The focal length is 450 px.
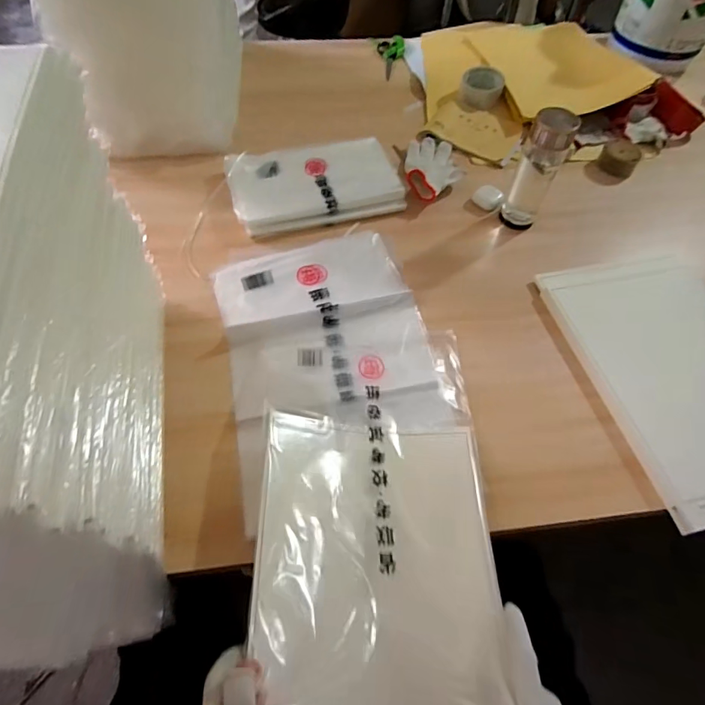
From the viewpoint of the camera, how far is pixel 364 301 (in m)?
0.681

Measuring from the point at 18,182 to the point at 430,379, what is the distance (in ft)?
1.617

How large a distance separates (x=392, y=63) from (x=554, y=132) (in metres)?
0.582

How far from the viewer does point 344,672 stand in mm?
398

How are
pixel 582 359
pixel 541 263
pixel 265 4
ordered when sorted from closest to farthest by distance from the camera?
pixel 582 359, pixel 541 263, pixel 265 4

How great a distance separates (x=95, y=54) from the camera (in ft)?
2.351

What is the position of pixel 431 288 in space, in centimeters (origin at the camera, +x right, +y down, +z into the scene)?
(13.1, -10.7, 74.5)

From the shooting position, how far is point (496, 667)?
415 millimetres

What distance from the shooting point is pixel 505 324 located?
0.705 m

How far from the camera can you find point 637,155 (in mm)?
862

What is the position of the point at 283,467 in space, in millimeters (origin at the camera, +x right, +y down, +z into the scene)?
(-79, 131, 510)

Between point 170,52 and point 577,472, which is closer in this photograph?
point 577,472

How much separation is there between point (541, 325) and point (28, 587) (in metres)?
0.666

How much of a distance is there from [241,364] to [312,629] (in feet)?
1.127

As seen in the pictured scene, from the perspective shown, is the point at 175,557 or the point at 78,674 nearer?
the point at 175,557

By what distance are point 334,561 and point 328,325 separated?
0.330 meters

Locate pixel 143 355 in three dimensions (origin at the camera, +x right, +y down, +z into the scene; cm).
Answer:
(-24.6, 0.4, 52.6)

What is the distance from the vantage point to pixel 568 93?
0.956 metres

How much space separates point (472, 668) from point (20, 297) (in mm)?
479

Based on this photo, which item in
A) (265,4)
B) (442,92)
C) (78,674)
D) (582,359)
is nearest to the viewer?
(582,359)

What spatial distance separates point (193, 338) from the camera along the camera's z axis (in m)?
0.656

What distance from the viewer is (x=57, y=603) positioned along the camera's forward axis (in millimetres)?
285

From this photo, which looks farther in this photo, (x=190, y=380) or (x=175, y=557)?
(x=190, y=380)
